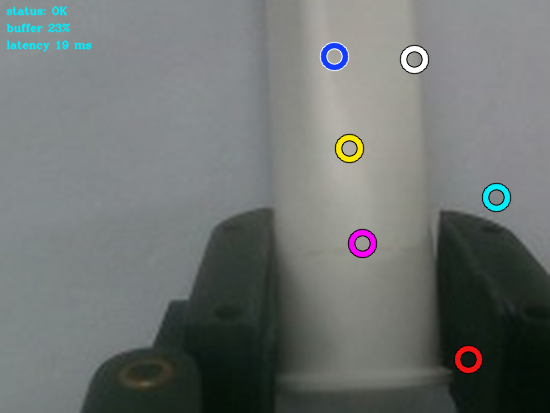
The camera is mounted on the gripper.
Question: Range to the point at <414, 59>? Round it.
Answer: It's 10 centimetres away.

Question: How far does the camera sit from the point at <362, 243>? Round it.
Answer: Approximately 9 centimetres.

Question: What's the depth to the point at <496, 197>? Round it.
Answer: Roughly 12 centimetres.

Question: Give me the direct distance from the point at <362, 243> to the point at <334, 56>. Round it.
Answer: They're about 3 centimetres apart.

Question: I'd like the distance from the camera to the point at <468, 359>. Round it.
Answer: It's roughly 8 centimetres from the lens.

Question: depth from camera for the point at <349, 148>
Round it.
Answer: I'd estimate 9 centimetres.

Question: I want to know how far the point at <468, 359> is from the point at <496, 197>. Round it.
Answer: 5 centimetres

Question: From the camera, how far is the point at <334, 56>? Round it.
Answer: The depth is 10 centimetres.

